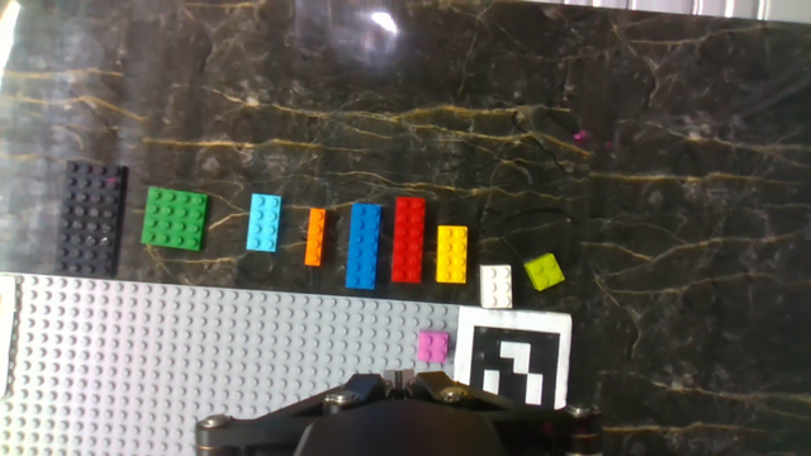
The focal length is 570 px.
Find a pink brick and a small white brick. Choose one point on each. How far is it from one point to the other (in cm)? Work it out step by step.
Pink brick: at (434, 345), depth ≈ 32.6 cm
Small white brick: at (496, 285), depth ≈ 32.5 cm
Gap in the image plane ≈ 4.9 cm
Depth gap = 32.6 - 32.5 = 0.1 cm
Distance = √(gap in the image plane² + depth gap²) = √(4.9² + 0.1²) = 4.9 cm
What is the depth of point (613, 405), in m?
0.334
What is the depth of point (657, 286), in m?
0.336
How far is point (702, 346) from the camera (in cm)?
33.7
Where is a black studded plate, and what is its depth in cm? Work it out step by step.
Position in the image: (91, 218)
Opposite edges: (85, 275), (97, 164)
Size in the image = √((97 - 85)² + (275 - 164)²) = 112 px
Real size ≈ 6.2 cm
Depth = focal length × real size / size in the image = 570 × 6.2 / 112 = 31.6 cm
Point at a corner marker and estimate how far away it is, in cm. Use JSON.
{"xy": [513, 361], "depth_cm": 33.0}
